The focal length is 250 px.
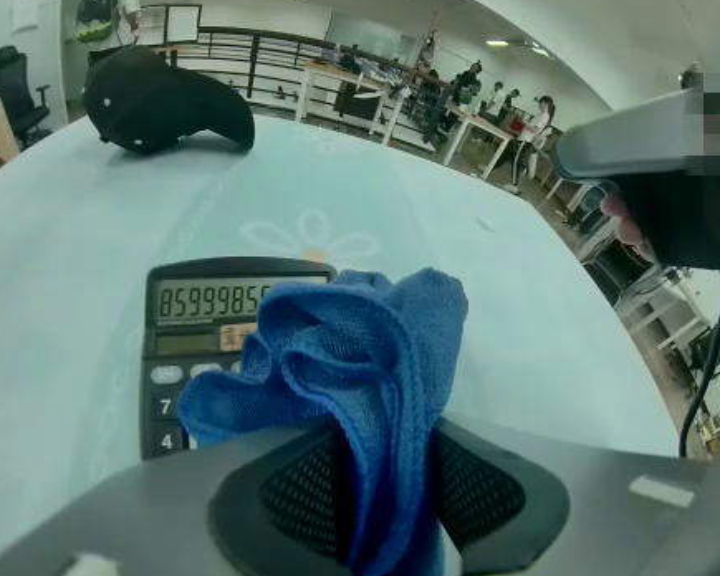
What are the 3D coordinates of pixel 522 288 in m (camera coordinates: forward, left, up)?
(0.304, -0.225, -0.001)

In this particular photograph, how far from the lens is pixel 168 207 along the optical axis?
0.226 m

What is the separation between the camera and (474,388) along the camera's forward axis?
0.608 ft

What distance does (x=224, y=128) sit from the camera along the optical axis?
296 mm

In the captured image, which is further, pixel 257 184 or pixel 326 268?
pixel 257 184

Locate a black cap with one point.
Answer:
[166, 98]

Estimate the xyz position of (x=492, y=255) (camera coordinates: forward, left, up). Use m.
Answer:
(0.338, -0.196, 0.049)

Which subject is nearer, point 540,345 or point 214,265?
point 214,265

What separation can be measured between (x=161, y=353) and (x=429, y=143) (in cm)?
412.9

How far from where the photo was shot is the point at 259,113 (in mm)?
2642

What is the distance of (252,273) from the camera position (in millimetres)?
155

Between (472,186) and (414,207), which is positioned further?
(472,186)

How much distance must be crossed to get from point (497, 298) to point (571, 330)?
0.454ft

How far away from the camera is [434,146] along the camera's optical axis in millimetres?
3500

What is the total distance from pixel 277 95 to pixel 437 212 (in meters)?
3.964

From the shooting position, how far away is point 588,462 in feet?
0.492

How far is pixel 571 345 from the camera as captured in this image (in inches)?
9.98

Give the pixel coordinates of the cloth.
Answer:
(356, 369)

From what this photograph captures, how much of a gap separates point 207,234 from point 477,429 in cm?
28.7
